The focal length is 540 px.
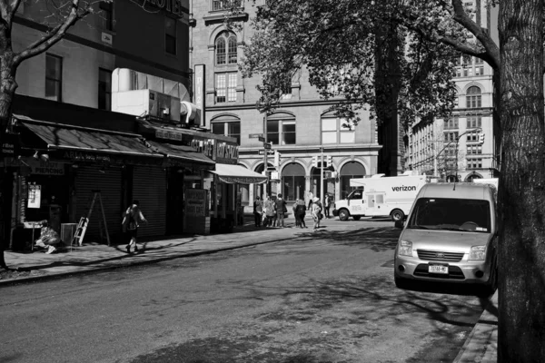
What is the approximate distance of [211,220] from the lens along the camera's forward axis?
24844mm

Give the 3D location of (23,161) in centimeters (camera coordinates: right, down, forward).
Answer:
(-715, -56, 1551)

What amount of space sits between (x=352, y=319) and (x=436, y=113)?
1371 centimetres

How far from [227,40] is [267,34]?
38.4 m

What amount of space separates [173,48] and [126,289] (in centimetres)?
1656

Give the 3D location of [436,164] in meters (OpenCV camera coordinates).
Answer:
(20.94, -2.15, 69.12)

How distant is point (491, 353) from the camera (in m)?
5.61

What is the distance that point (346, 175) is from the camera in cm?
5097

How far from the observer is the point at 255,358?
5.77 metres

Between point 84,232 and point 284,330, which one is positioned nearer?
point 284,330

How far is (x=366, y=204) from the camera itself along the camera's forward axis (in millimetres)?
37375

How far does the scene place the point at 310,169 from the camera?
51.9 metres

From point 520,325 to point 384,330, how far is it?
340cm

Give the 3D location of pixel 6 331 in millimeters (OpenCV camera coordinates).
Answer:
(-3353, 1897, 6828)

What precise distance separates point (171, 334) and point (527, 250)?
14.4 feet

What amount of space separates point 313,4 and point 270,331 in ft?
37.1

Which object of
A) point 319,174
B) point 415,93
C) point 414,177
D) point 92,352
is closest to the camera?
point 92,352

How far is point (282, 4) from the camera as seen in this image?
1653 cm

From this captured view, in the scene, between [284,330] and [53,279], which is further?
[53,279]

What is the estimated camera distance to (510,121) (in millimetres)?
4078

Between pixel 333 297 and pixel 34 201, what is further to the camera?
pixel 34 201

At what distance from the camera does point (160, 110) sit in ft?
70.4

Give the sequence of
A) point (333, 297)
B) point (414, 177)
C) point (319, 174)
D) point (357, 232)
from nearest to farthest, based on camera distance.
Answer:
point (333, 297) < point (357, 232) < point (414, 177) < point (319, 174)
